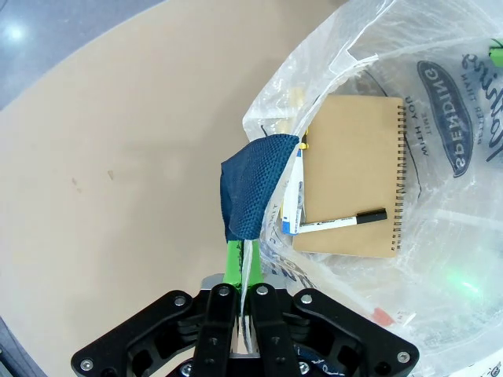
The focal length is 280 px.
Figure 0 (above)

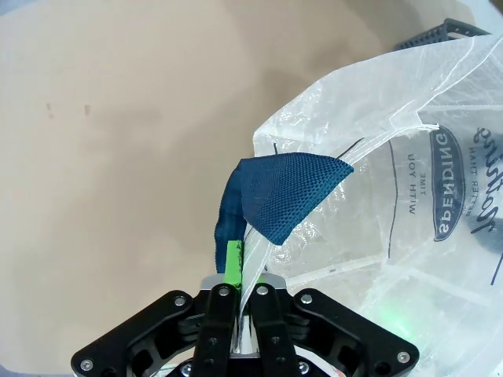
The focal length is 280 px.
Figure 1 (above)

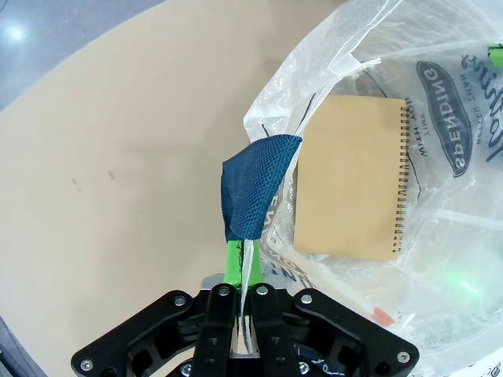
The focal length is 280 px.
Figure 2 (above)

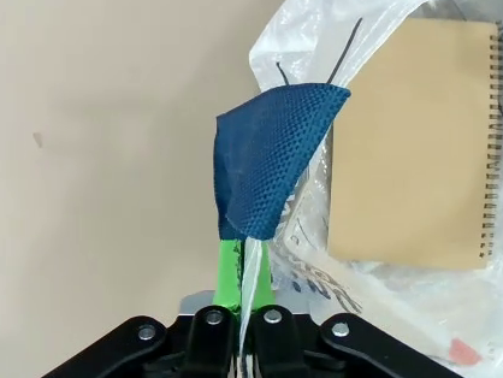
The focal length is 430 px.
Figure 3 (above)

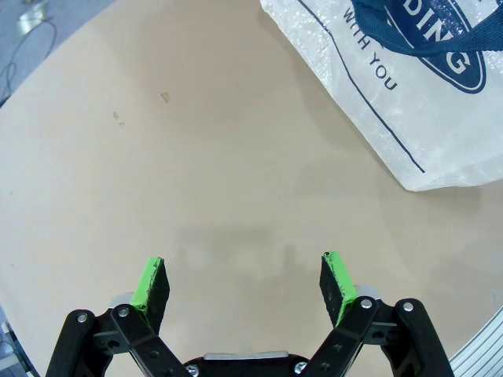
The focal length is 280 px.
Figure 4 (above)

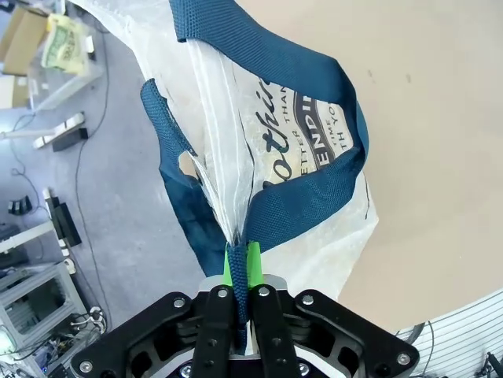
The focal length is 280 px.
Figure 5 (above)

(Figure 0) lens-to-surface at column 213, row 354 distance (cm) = 7.8
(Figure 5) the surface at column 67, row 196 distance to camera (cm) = 150.2
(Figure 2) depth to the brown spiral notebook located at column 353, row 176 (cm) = 23.2
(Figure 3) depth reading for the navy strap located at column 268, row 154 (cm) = 11.9
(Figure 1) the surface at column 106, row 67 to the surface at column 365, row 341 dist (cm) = 38.4
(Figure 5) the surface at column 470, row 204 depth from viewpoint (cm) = 35.9
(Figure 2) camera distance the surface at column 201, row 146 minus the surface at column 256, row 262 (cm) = 23.7
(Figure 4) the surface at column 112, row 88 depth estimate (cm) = 28.1
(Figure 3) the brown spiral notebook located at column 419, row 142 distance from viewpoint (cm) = 22.6
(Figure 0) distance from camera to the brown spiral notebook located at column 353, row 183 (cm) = 23.1
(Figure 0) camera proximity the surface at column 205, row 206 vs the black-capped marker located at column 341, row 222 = black-capped marker located at column 341, row 222
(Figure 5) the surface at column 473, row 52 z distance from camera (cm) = 30.4
